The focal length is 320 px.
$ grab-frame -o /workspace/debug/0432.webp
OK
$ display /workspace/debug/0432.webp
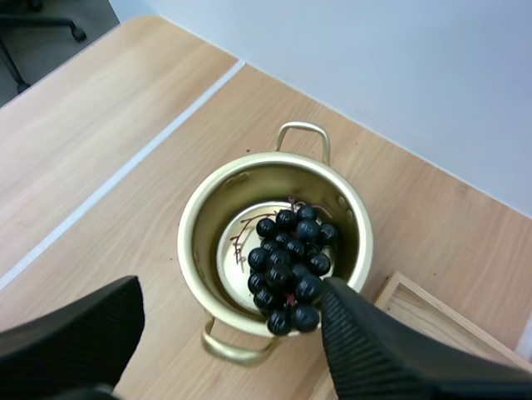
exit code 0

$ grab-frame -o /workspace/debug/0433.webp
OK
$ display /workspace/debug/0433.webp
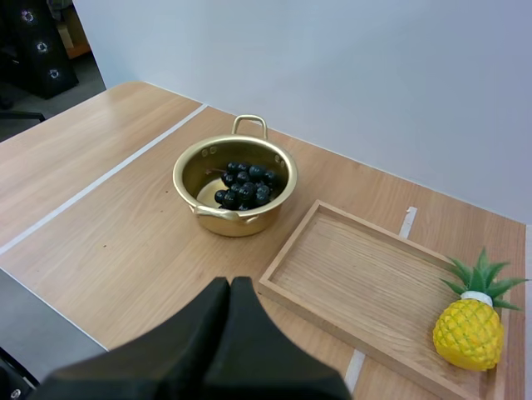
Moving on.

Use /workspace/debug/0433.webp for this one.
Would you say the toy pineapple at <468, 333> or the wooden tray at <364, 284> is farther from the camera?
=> The wooden tray
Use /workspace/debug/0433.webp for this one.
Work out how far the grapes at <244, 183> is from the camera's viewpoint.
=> 45.2 cm
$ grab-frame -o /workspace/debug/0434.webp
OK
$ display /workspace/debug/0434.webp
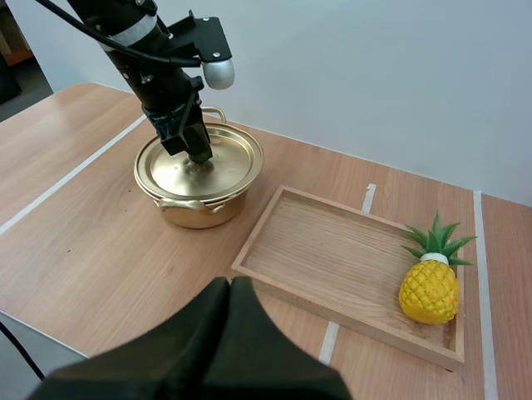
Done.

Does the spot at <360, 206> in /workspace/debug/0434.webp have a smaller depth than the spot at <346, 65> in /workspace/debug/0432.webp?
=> No
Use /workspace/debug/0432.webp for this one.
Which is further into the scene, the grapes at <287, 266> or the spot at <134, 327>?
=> The grapes at <287, 266>
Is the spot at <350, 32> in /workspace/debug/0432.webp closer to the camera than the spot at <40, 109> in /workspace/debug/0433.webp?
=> Yes
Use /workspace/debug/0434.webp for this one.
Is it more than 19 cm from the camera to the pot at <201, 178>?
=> Yes
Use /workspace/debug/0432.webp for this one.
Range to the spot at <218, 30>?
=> 46.2 cm
